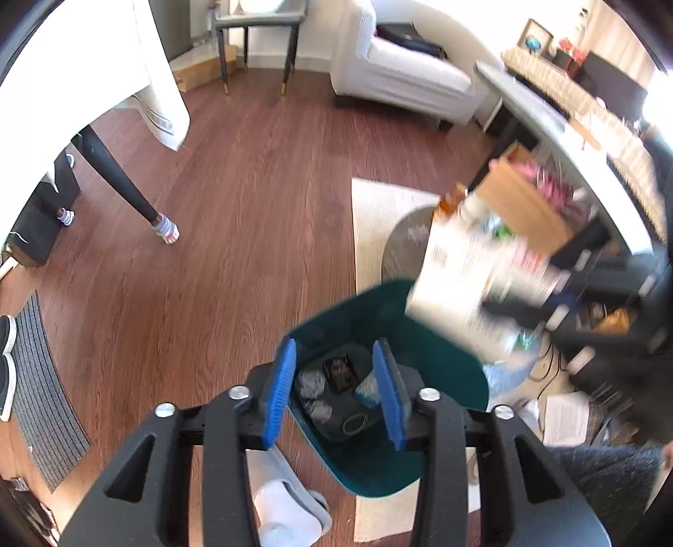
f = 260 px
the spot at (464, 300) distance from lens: 13.0 cm.
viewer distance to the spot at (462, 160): 100.1 cm.
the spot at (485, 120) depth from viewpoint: 124.2 cm.
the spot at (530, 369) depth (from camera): 45.2 cm.
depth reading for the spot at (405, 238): 54.0 cm.
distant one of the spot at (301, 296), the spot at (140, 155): The spot at (140, 155).
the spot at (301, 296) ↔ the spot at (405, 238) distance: 26.6 cm.
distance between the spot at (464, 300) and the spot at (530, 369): 54.6 cm.
